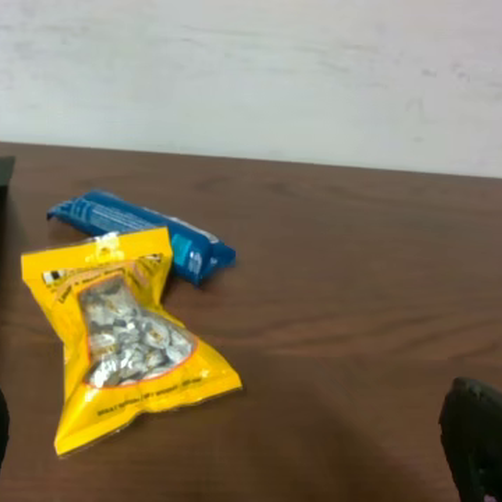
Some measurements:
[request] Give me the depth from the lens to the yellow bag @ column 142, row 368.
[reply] Approx. 269 mm
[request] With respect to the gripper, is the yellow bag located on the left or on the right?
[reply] Left
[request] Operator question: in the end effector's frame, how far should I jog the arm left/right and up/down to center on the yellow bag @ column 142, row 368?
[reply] 47 mm to the left / 105 mm down
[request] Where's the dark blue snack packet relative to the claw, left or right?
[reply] Left
